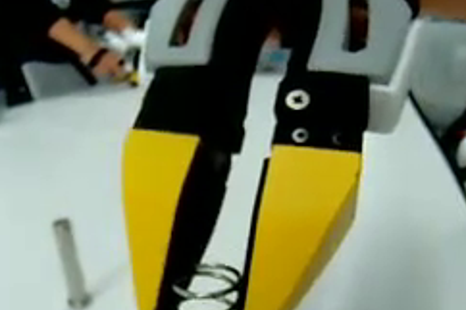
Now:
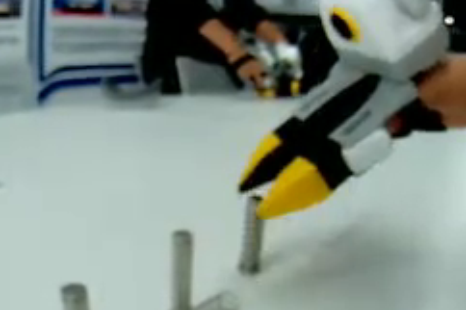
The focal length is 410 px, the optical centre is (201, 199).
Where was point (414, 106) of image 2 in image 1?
moved
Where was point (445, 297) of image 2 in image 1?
[327, 291]
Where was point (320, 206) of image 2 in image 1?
hidden
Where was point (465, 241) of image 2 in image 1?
hidden
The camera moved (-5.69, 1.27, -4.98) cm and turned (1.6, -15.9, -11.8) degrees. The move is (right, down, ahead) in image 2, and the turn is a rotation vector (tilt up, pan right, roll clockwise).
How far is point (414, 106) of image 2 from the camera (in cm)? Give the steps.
Match in image 1: it moved, so can't triangulate
Depth ~ 23.3 cm
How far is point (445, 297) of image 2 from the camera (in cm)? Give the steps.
Match in image 1: (327, 291)
Lens distortion: too large to triangulate
Depth ~ 26.8 cm
